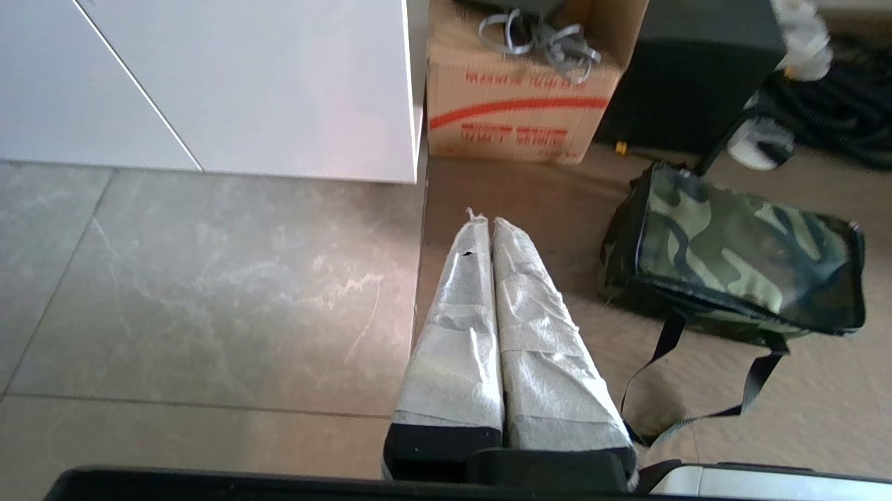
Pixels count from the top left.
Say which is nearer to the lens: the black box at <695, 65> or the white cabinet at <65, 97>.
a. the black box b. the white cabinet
b. the white cabinet
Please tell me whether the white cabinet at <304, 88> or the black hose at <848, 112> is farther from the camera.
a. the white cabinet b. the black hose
b. the black hose
